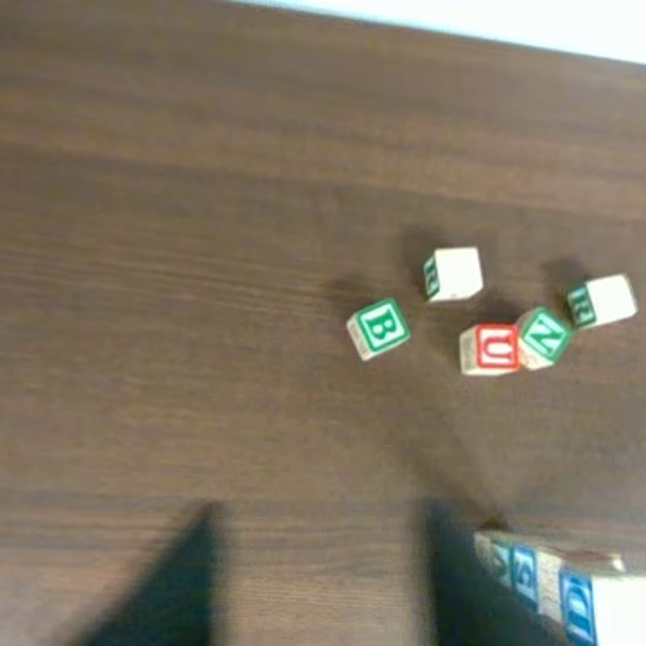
Q: Measure the sideways offset of the green-faced cube at (379, 329) from the jaws.
A: 3.5 cm right
Q: What distance along the pointing axis separates the jaws from the green-faced cube at (379, 329)?
A: 27.5 cm
Q: What's the straight-line gap from fingertip to the red-faced cube at (490, 357)?
A: 31.6 cm
